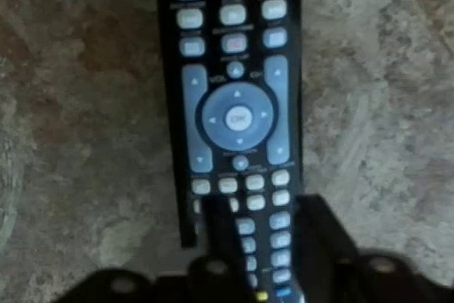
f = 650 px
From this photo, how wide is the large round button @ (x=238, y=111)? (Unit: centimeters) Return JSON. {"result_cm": 2.2}
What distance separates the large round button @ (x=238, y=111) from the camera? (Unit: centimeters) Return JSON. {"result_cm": 19.8}
